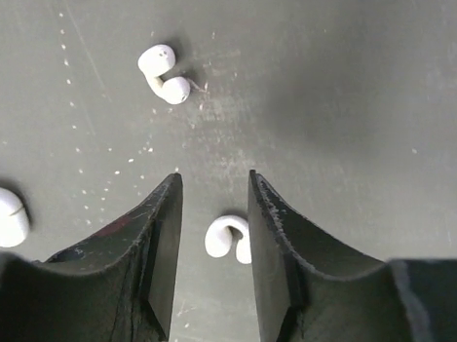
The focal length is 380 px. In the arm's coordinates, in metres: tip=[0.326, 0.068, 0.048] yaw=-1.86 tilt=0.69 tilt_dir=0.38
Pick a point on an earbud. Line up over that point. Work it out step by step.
Earbud: at (157, 60)
Going straight down, the gripper lands at: (250, 151)
Gap right in the picture ~ -0.039 m
Gap up in the picture ~ 0.041 m
Picture right, in the arm's axes = (cos(yaw), sin(yaw)) = (cos(-1.86), sin(-1.86)) = (-0.285, -0.958)
Picture up, in the arm's axes = (-sin(yaw), cos(yaw)) = (0.958, -0.285)
Move = gap right * picture right + gap up * picture up = -0.039 * (-0.285, -0.958) + 0.041 * (0.958, -0.285) = (0.050, 0.026) m
Goal = tip + move = (0.326, 0.068) + (0.050, 0.026) = (0.376, 0.094) m
Distance to move = sqrt(0.050**2 + 0.026**2) = 0.056 m
Lined up before the move (within 0.02 m)? 0.056 >= 0.02, so no
